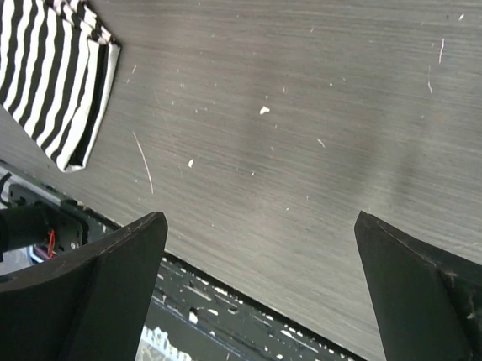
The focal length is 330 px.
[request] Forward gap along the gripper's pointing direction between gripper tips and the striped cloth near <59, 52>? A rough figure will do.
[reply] Around 33cm to go.
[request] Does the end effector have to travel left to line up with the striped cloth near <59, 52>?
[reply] Yes
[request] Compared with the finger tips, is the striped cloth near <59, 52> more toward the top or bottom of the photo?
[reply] The striped cloth near <59, 52> is closer to the top edge than the finger tips.
